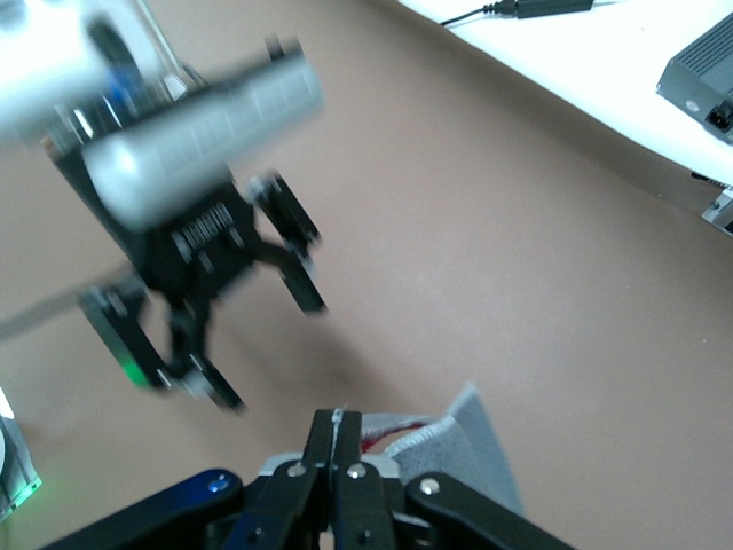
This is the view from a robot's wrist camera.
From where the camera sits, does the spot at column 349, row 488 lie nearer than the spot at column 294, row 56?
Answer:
Yes.
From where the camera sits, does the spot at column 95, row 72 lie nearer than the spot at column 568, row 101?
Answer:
Yes.
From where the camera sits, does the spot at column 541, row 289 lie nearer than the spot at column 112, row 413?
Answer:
Yes.
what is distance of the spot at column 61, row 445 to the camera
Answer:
65.2 cm.
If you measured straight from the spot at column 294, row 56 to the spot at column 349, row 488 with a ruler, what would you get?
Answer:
23.5 cm.
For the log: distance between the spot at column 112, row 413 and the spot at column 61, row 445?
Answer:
9.5 cm.
